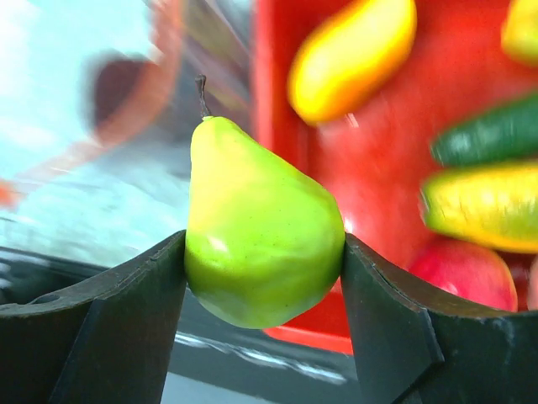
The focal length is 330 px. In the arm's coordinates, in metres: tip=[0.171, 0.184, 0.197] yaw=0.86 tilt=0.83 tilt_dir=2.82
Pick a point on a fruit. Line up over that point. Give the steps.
Fruit: pixel (350, 55)
Where the gripper would land: (263, 241)
Gap right in the picture ≈ 0.013 m
Gap up in the picture ≈ 0.114 m
Picture right, in the arm's axes = (cos(yaw), sin(yaw)) = (cos(0.86), sin(0.86)) = (0.652, 0.758)
Picture up, in the arm's axes = (-sin(yaw), cos(yaw)) = (-0.758, 0.652)
Move = gap right × picture right + gap up × picture up = 0.013 × (0.652, 0.758) + 0.114 × (-0.758, 0.652) = (-0.078, 0.084) m
New position = tip + move = (0.171, 0.184) + (-0.078, 0.084) = (0.093, 0.268) m
Length of the move = √((-0.078)² + 0.084²) = 0.115 m
Lined up to begin with (within 0.02 m)? 0.115 ≥ 0.02, so no
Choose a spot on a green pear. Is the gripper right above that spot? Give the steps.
Green pear: pixel (264, 241)
Where the gripper would land: (263, 241)
Gap right in the picture ≈ 0.014 m
Gap up in the picture ≈ 0.008 m
Picture right, in the arm's axes = (cos(yaw), sin(yaw)) = (cos(0.86), sin(0.86)) = (0.652, 0.758)
Picture up, in the arm's axes = (-sin(yaw), cos(yaw)) = (-0.758, 0.652)
Move = gap right × picture right + gap up × picture up = 0.014 × (0.652, 0.758) + 0.008 × (-0.758, 0.652) = (0.003, 0.016) m
New position = tip + move = (0.171, 0.184) + (0.003, 0.016) = (0.174, 0.200) m
Length of the move = √(0.003² + 0.016²) = 0.016 m
Lined up (within 0.02 m)? 0.016 < 0.02, so yes
